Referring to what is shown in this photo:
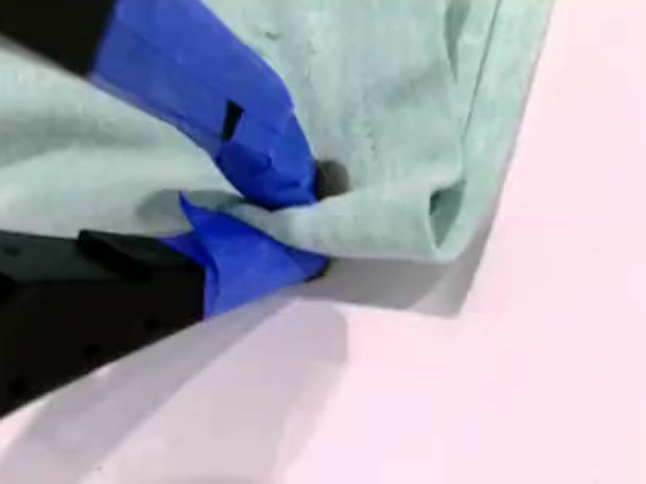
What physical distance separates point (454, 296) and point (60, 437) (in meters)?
0.098

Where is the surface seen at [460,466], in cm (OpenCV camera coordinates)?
(2.6, 4.7, 12.3)

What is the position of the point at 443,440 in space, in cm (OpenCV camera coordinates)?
(2.4, 4.3, 12.6)

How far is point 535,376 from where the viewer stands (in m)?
0.124

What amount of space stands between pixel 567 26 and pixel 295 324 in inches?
4.00

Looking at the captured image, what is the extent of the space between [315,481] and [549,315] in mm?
60

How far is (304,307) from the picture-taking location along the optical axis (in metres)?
0.151

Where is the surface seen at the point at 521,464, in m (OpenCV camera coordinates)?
(0.037, 0.046, 0.119)

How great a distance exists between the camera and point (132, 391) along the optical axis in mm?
159

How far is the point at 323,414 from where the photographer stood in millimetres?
138

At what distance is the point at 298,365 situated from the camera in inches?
5.73

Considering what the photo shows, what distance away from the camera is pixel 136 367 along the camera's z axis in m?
0.162

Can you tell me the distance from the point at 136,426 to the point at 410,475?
0.215 ft

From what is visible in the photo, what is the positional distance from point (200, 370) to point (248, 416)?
0.018m

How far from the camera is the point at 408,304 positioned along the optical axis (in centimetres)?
14.1

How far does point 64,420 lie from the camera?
16.3 cm

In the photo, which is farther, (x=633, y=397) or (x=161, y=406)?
(x=161, y=406)

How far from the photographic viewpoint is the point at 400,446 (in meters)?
0.129

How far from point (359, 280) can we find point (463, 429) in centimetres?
4.3
